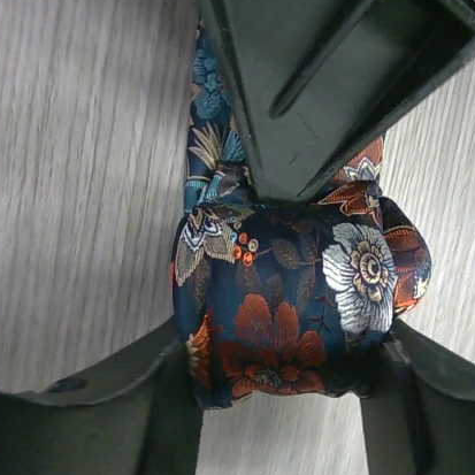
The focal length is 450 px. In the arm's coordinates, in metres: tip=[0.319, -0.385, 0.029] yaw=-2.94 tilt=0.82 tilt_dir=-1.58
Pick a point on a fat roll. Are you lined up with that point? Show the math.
Fat roll: at (291, 299)
Going straight down, the gripper lands at: (287, 299)
Offset right in the picture: about -0.008 m
Offset up in the picture: about 0.009 m
Picture right, in the arm's axes = (cos(yaw), sin(yaw)) = (cos(-2.94), sin(-2.94)) = (-0.980, -0.200)
Picture up, in the arm's axes = (-sin(yaw), cos(yaw)) = (0.200, -0.980)
Move = offset right * picture right + offset up * picture up = -0.008 * (-0.980, -0.200) + 0.009 * (0.200, -0.980) = (0.010, -0.007) m
Target = tip + move = (0.319, -0.385) + (0.010, -0.007) = (0.329, -0.392) m
Distance to move = sqrt(0.010^2 + (-0.007)^2) = 0.012 m
Lined up (within 0.02 m)? 0.012 < 0.02, so yes
